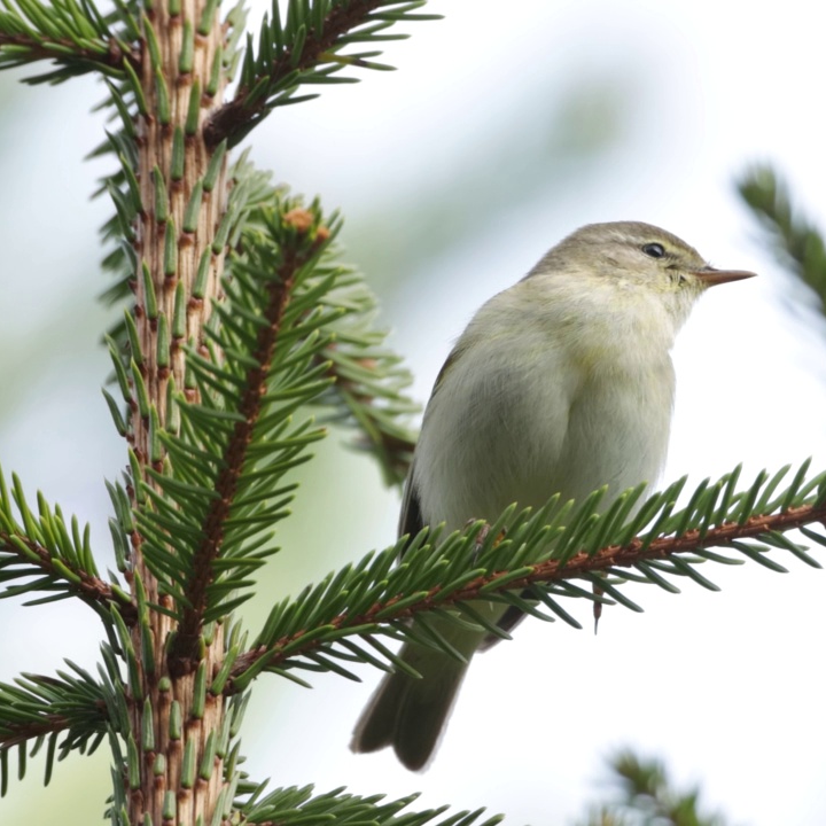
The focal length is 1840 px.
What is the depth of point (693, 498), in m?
0.202
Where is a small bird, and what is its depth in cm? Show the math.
Pixel: (539, 423)
Opposite edges: (364, 750), (649, 225)
Span in pixels = sqrt((649 - 364)**2 + (750 - 225)**2) = 597 px
Physical span ~ 10.3 cm
Distance = focal length * physical span / span in pixels = 1840 * 10.3 / 597 = 31.7 cm
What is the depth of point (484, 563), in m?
0.201
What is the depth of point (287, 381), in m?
0.184
